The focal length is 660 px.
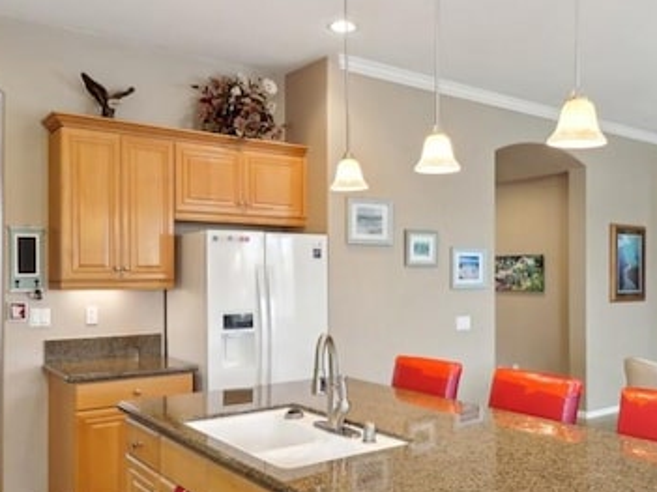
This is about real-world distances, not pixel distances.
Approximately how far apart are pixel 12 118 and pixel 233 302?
1.66 m

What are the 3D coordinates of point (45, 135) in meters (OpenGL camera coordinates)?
(-1.68, 0.65, -4.05)

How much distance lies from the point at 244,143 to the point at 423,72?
1.47 metres

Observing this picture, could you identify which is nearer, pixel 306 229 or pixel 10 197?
pixel 10 197

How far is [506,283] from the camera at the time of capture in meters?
7.55

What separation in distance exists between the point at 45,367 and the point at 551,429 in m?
3.00

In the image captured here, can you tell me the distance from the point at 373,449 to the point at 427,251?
3.14m

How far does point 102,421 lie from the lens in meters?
3.57

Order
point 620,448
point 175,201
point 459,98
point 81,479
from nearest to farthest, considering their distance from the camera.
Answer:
point 620,448 < point 81,479 < point 175,201 < point 459,98

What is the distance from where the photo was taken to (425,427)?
2.23 m

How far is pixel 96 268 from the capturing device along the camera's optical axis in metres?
3.87

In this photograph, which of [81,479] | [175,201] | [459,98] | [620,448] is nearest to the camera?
[620,448]

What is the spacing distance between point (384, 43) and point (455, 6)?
0.68 m

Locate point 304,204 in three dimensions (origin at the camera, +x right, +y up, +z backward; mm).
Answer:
(-166, 286, -4688)

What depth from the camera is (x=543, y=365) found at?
706 cm

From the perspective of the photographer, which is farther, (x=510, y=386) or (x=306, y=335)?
(x=306, y=335)

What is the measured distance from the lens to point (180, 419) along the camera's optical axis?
7.70ft

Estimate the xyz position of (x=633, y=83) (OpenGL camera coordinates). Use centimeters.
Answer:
(241, 128, -513)

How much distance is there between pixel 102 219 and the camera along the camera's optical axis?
153 inches

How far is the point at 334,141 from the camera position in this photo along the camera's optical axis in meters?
4.54

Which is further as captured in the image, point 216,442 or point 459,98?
point 459,98

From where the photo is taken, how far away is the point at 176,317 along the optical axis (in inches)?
165

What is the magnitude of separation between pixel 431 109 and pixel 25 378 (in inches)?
132
